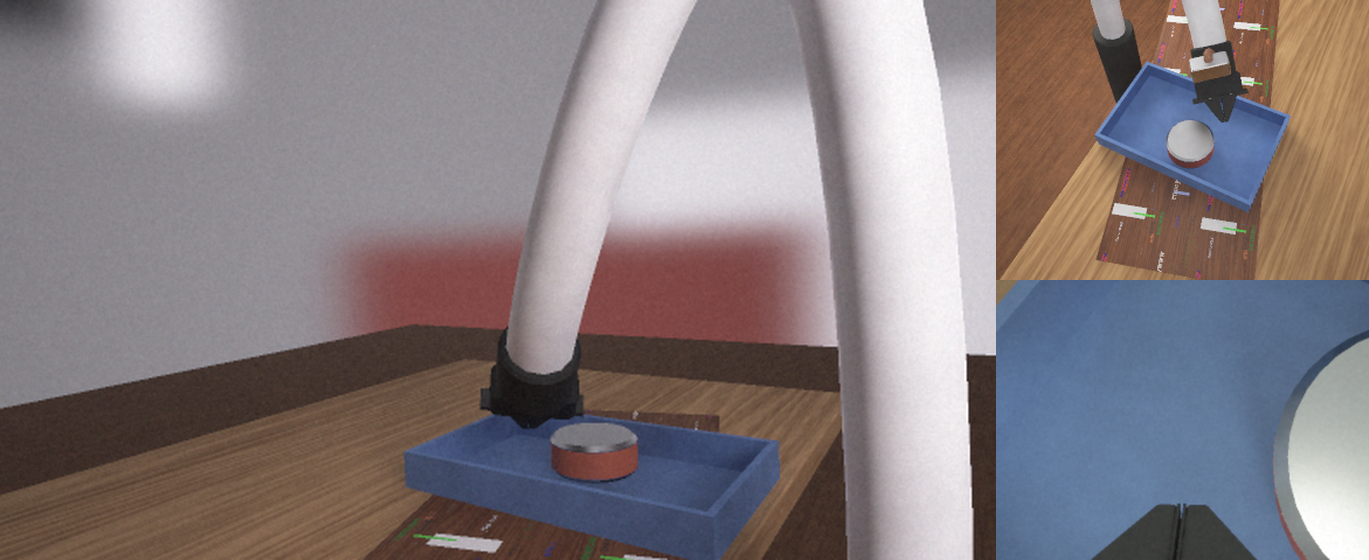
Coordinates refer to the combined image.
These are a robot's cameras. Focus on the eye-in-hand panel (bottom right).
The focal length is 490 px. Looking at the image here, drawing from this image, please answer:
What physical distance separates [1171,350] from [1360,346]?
74 millimetres

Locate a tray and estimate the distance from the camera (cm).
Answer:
(1170, 400), 17.9 cm

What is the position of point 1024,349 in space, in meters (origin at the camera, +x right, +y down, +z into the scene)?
(-0.056, -0.025, 0.178)

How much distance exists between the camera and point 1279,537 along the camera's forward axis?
0.155 metres

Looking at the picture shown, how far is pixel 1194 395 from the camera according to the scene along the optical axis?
0.178 meters

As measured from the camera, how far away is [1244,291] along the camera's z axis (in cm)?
18.8

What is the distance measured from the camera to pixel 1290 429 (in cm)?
13.1

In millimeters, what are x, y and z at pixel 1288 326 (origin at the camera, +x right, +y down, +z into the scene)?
(39, -35, 179)

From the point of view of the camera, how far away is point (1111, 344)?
0.192 m

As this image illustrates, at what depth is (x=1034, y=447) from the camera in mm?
183

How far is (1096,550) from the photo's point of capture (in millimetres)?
166

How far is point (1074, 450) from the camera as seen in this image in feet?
0.590
